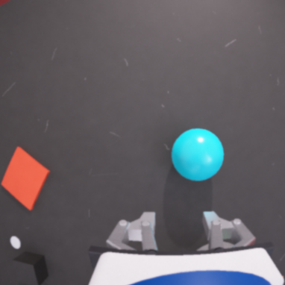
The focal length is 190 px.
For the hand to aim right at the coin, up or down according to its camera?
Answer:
down
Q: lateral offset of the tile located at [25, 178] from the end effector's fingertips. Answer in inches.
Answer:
left by 7.6 in
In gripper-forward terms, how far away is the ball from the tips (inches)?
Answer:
2.0 in
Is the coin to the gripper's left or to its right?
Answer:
left
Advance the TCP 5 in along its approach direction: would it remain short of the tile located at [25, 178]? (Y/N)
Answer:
N
